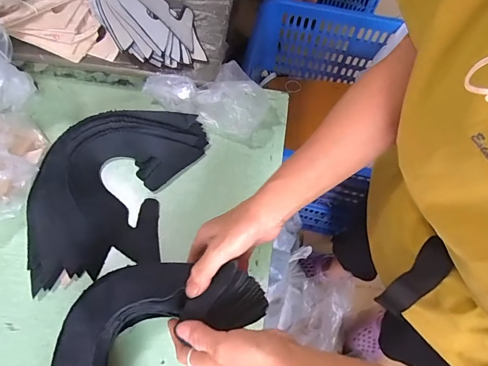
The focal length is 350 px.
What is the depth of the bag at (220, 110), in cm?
53.1
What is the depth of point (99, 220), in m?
0.45
